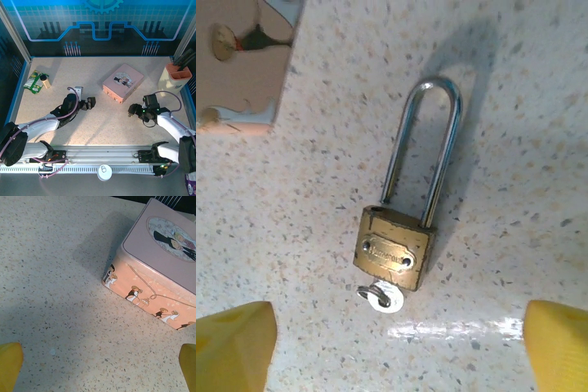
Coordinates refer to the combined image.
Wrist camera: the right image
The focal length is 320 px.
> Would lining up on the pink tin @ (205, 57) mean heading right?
Nope.
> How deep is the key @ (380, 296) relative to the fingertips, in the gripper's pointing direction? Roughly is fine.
Around 3 cm forward.
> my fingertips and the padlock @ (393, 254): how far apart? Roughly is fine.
I estimate 3 cm.
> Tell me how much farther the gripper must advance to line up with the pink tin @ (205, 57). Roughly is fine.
6 cm forward.
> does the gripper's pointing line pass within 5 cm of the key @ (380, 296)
Yep.
